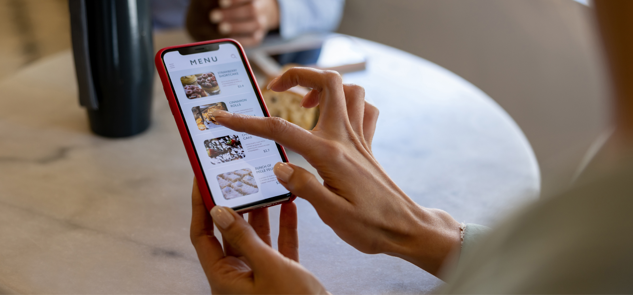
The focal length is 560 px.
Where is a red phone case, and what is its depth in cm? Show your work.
Location: (184, 126)
Endpoints: (183, 44), (243, 211)
Size in the image = sqrt((243 - 183)^2 + (211 - 44)^2) = 177 px
Real size: about 13.5 cm
Depth = focal length * real size / size in the image = 560 * 13.5 / 177 = 42.7 cm
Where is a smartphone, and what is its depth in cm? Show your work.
Location: (212, 141)
Endpoints: (190, 44), (254, 209)
Size in the image = sqrt((254 - 190)^2 + (209 - 44)^2) = 177 px
Real size: about 14.0 cm
Depth = focal length * real size / size in the image = 560 * 14.0 / 177 = 44.3 cm
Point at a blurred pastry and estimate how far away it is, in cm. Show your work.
Location: (291, 107)
Endpoints: (261, 91), (316, 120)
Size in the image = sqrt((316 - 261)^2 + (120 - 91)^2) = 62 px
Real size: about 6.5 cm
Depth = focal length * real size / size in the image = 560 * 6.5 / 62 = 58.7 cm
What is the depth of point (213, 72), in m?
0.47
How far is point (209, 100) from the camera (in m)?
0.45
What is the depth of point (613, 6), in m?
0.26
